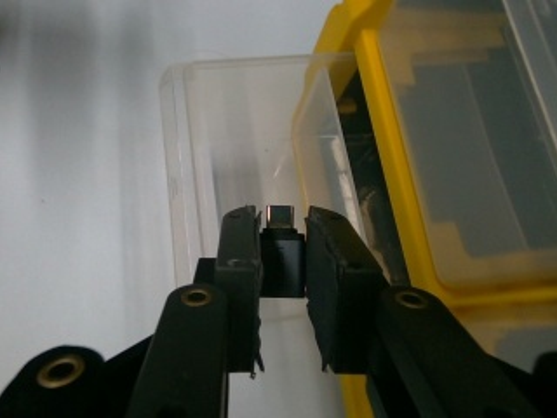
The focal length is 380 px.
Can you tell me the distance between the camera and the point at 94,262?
0.234 metres

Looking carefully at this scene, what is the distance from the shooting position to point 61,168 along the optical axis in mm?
247

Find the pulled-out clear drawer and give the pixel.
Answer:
(241,131)

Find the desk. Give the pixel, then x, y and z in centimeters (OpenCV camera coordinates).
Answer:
[33,216], at (-16.1, 0.5, 23.4)

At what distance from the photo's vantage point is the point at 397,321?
0.063 meters

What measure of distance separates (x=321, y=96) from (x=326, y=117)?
0.011 metres

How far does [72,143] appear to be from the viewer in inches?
9.96

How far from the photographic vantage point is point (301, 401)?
235 mm

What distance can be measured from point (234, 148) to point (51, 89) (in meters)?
0.141

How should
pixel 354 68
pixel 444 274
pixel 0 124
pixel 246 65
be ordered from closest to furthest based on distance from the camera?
1. pixel 444 274
2. pixel 246 65
3. pixel 354 68
4. pixel 0 124

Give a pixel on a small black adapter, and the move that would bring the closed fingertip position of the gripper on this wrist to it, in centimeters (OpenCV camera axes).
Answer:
(279, 253), offset (0.2, 0.4, -2.2)

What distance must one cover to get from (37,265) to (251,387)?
155mm

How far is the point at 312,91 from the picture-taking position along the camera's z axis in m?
0.199

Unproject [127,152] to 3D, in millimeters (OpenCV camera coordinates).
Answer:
(-107, -40, 259)

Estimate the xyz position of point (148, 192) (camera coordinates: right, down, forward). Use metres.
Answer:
(-0.089, -0.011, 0.254)

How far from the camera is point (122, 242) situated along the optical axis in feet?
0.790

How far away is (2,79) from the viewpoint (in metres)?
0.256

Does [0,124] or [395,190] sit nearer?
[395,190]

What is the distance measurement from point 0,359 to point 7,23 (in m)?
0.244

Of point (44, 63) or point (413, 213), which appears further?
point (44, 63)
